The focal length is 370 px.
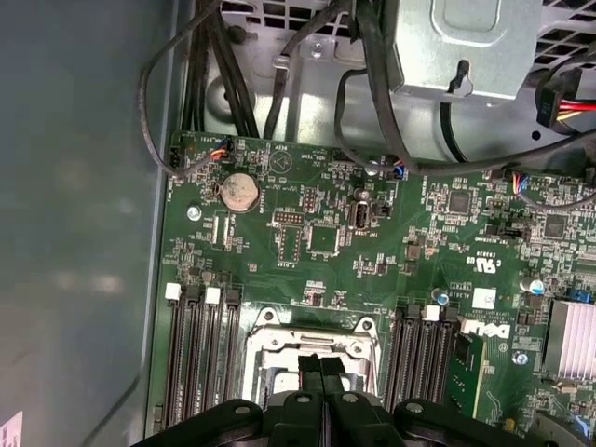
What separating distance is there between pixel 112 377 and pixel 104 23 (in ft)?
0.467

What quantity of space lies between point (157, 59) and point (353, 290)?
15.2 cm

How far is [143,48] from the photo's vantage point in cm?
15.8

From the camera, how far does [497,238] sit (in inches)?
8.25

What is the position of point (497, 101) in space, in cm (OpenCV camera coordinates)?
(6.9, -4.4, 12.6)

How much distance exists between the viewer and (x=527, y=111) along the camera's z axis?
0.219 meters

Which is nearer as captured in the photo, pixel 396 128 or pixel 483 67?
pixel 483 67

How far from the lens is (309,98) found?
21.5cm

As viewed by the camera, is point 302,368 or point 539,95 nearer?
point 302,368

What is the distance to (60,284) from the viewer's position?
11.5cm

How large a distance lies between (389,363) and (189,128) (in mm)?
177

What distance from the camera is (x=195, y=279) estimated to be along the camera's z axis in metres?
0.204

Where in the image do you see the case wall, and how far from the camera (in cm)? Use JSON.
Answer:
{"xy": [84, 233], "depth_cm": 12.6}

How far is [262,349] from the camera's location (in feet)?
0.671

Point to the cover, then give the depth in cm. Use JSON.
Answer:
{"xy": [313, 339], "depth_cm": 20.3}

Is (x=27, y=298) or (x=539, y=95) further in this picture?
(x=539, y=95)

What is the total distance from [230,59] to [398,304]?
166mm

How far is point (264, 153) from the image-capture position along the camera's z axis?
202 millimetres

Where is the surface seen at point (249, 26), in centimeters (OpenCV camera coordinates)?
(-2.7, -11.3, 20.4)
